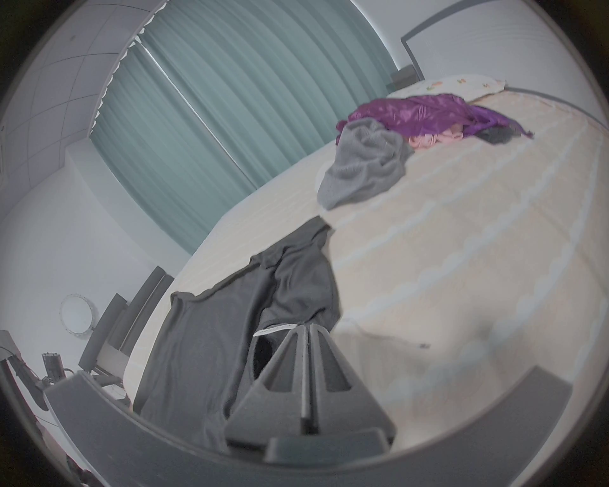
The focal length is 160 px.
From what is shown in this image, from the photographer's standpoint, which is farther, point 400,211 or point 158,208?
point 158,208

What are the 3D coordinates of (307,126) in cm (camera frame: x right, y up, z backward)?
(3.2, 100.0, -121.5)

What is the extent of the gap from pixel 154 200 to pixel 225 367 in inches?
97.75

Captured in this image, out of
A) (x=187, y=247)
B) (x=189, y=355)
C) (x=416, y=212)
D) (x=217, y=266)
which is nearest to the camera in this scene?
(x=416, y=212)

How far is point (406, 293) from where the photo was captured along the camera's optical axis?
0.134m

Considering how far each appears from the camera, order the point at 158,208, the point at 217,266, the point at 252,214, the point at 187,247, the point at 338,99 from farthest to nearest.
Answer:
the point at 187,247 > the point at 158,208 > the point at 338,99 > the point at 252,214 > the point at 217,266

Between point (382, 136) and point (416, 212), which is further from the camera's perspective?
point (382, 136)

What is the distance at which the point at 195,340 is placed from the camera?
263 millimetres

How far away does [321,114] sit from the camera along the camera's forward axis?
3.768 ft

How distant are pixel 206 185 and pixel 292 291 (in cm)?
184.9

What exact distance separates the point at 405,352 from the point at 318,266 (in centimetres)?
14.1

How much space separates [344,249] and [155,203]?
8.381ft

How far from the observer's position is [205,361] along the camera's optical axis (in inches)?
8.09

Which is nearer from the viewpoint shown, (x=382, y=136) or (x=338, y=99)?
(x=382, y=136)

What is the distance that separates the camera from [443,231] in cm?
14.7

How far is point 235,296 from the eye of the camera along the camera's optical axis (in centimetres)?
29.2

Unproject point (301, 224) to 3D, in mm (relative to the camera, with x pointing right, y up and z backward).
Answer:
(-6, 40, -345)

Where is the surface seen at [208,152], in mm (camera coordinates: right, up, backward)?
(-934, 896, -1339)

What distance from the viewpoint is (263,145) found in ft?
4.350

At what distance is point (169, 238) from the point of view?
2.017 m

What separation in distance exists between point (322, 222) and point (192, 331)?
35.7 centimetres

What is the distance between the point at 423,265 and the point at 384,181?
167 mm

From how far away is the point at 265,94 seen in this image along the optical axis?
1.045 metres
